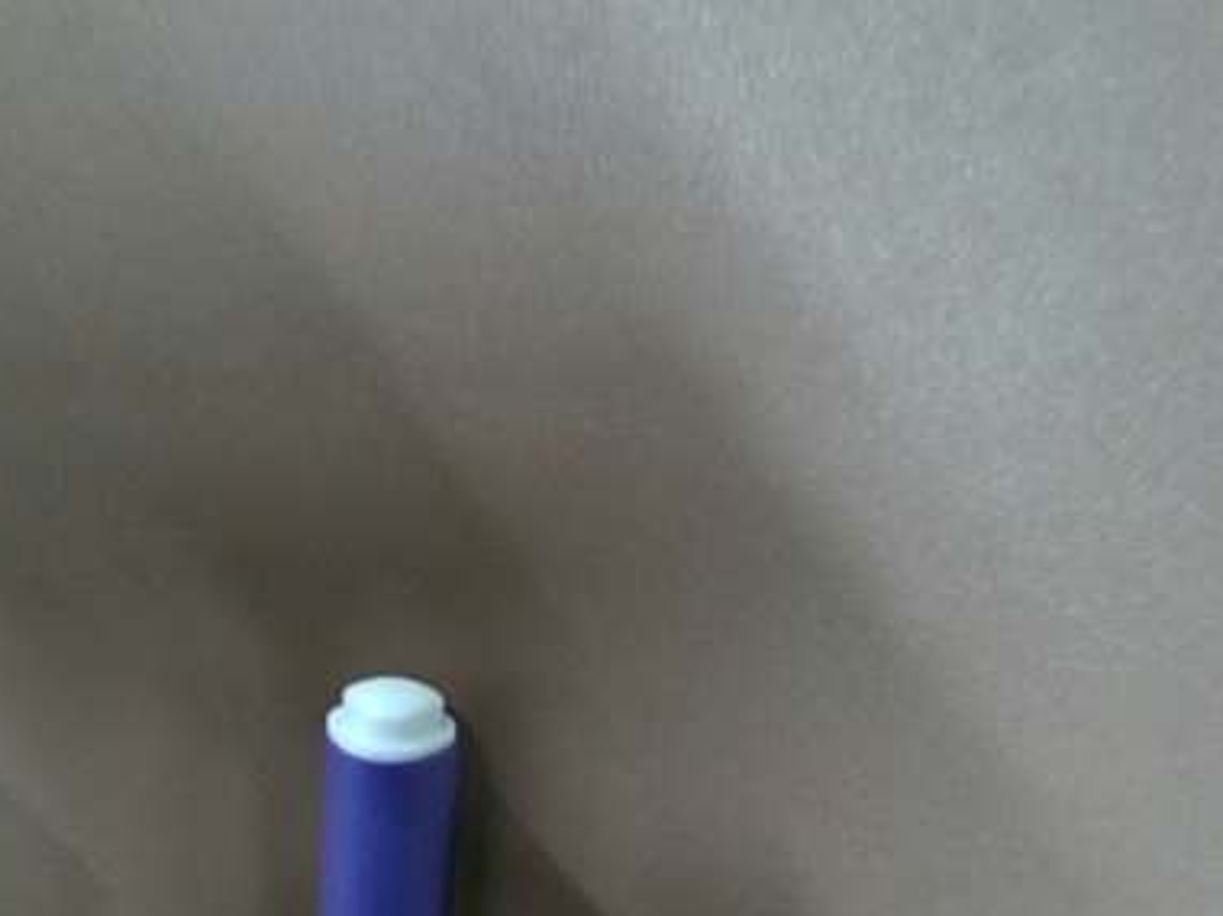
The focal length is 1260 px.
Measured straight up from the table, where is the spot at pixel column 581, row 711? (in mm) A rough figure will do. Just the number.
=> 0
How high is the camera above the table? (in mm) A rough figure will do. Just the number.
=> 133
